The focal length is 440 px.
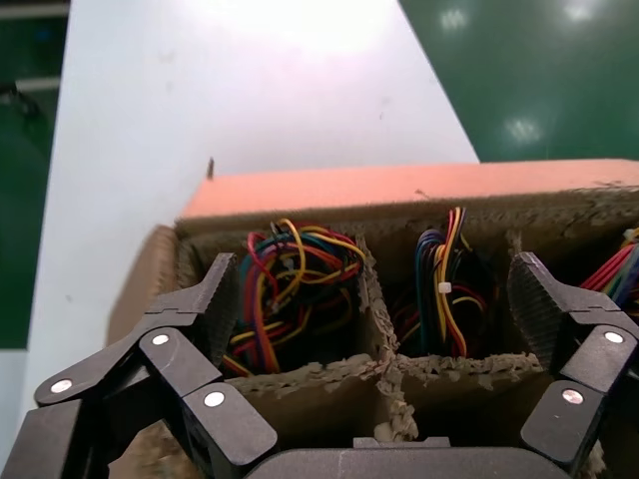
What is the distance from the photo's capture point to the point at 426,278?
0.721ft

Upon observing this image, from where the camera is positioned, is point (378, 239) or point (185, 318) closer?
point (185, 318)

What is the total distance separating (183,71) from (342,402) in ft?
1.894

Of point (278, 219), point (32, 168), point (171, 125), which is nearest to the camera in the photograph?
point (278, 219)

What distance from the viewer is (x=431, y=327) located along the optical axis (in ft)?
0.727

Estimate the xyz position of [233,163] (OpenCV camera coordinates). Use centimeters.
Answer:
(-10.9, -9.7, 56.2)

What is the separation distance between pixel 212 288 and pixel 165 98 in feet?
1.845

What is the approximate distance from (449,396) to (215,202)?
17.3 centimetres

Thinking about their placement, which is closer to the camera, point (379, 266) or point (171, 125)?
point (379, 266)

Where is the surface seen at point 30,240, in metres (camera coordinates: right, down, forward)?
(-0.877, 0.005, 1.366)

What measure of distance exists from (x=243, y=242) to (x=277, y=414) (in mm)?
89

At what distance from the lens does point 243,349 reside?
207mm

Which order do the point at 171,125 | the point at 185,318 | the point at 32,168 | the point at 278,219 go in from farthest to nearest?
the point at 32,168, the point at 171,125, the point at 278,219, the point at 185,318

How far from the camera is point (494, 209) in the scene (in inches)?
9.62

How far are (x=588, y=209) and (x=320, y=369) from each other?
190mm

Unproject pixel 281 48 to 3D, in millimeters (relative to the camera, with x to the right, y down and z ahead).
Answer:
(-59, -299, 687)

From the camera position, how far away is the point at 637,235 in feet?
0.805

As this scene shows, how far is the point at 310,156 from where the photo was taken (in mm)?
574

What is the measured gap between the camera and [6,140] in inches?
61.29

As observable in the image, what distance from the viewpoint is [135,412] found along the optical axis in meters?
0.100

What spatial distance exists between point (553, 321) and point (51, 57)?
6.766ft

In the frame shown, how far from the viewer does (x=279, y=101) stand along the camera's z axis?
624 millimetres

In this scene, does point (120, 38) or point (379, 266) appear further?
point (120, 38)
